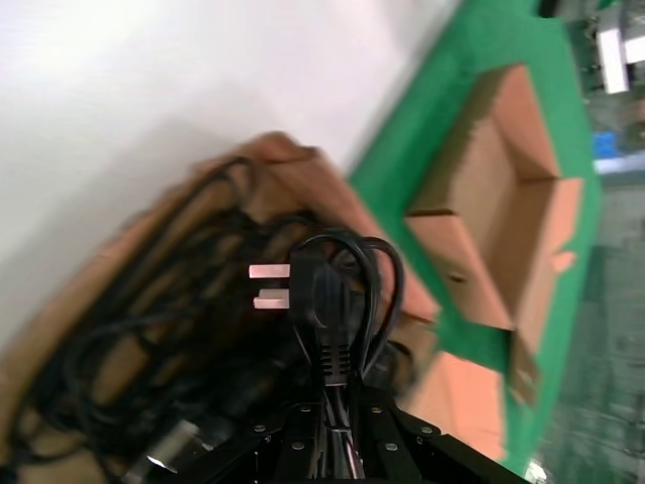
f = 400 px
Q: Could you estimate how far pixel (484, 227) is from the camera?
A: That's 19.4 in.
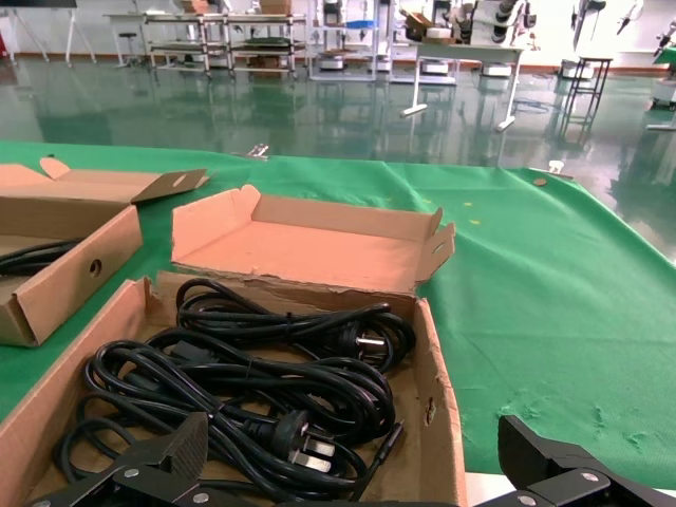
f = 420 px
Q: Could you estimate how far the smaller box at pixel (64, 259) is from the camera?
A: That's 14.3 in.
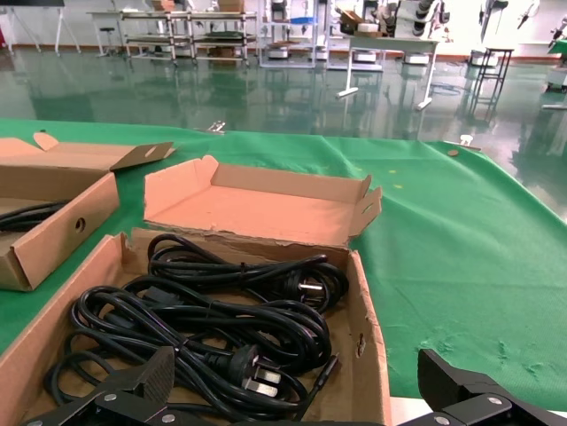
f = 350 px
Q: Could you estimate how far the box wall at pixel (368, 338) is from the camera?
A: That's 9.3 in.
